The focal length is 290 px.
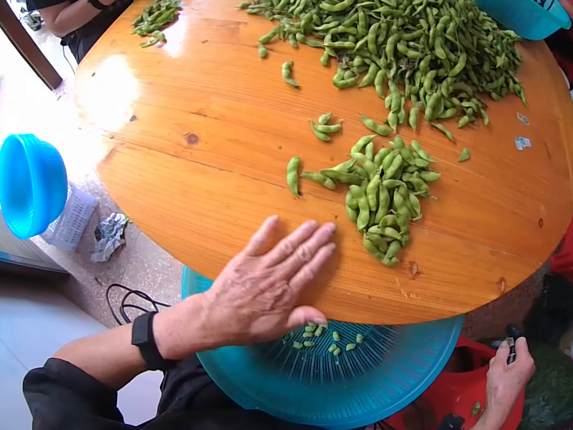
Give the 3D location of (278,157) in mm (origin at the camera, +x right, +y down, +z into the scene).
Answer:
(-10, -73, 356)

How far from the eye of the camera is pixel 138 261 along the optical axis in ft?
3.391

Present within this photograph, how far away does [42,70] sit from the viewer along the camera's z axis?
1.252 m

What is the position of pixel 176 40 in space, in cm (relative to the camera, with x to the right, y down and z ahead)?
(-20.1, -30.8, 41.3)

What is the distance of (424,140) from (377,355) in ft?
1.239

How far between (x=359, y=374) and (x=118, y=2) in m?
1.073

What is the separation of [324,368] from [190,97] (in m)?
0.499

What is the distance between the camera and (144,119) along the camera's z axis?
364mm

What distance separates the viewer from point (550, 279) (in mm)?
1110

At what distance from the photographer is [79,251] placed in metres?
1.014

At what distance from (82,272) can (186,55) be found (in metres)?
1.095

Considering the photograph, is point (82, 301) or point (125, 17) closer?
point (125, 17)

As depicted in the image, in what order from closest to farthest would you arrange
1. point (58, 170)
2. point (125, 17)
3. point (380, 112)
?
point (380, 112) < point (125, 17) < point (58, 170)

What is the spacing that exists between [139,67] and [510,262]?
674mm

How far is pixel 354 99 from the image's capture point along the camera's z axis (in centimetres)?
38.0

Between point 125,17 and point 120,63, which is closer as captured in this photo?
point 120,63

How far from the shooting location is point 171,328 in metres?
0.251

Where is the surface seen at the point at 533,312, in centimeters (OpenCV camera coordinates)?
(135.7, 58.0, 106.7)

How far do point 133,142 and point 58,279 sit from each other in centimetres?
114.7

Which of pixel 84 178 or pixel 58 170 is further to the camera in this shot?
pixel 84 178

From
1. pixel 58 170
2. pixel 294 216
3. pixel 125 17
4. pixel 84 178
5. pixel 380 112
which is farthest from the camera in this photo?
pixel 84 178

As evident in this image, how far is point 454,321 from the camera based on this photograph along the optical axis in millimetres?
357

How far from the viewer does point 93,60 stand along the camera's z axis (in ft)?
1.319
